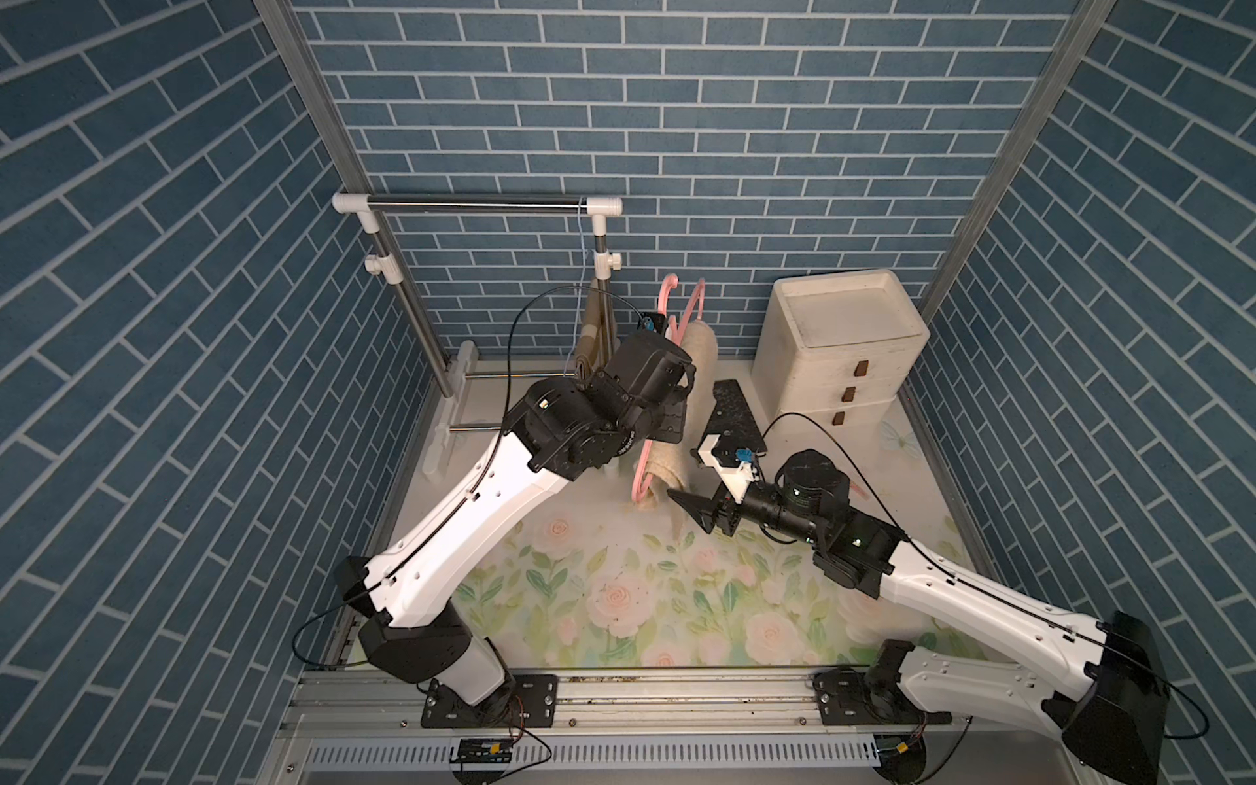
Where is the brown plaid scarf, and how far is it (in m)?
(601, 329), 0.939 m
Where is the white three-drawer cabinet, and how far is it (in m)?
(834, 351), 0.909 m
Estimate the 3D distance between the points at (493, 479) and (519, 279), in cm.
78.5
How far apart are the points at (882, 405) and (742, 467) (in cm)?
62.2
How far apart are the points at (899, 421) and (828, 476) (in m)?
0.692
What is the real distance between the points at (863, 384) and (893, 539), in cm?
51.5
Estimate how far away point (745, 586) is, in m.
0.868
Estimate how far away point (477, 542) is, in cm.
40.8
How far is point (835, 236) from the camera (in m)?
1.007
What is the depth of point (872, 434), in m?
1.093
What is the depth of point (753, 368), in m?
1.173
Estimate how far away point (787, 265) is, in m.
1.064
